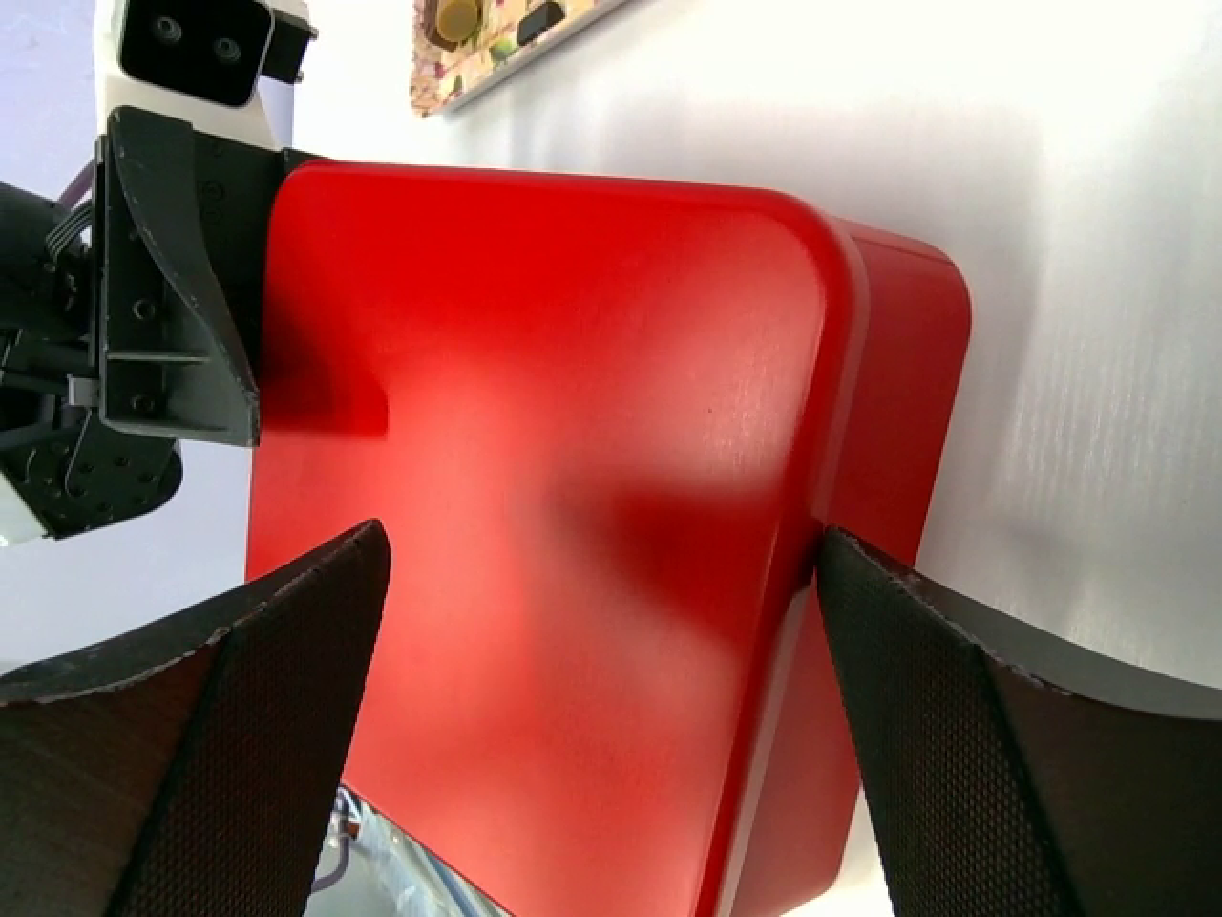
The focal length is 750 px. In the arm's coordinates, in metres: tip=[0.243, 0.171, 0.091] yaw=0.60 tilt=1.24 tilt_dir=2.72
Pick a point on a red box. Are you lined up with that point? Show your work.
Red box: at (604, 400)
Spot straight below the gripper: (624, 547)
Gap right in the picture ≈ -0.003 m
Gap up in the picture ≈ 0.030 m
Picture right, in the arm's axes = (cos(yaw), sin(yaw)) = (cos(0.60), sin(0.60)) = (0.825, 0.565)
Picture up, in the arm's axes = (-sin(yaw), cos(yaw)) = (-0.565, 0.825)
Move = gap right × picture right + gap up × picture up = -0.003 × (0.825, 0.565) + 0.030 × (-0.565, 0.825) = (-0.019, 0.023) m
Target = tip + move = (0.243, 0.171) + (-0.019, 0.023) = (0.224, 0.194) m
Distance to move = √((-0.019)² + 0.023²) = 0.030 m
Lined up (within 0.02 m)? 0.030 ≥ 0.02, so no
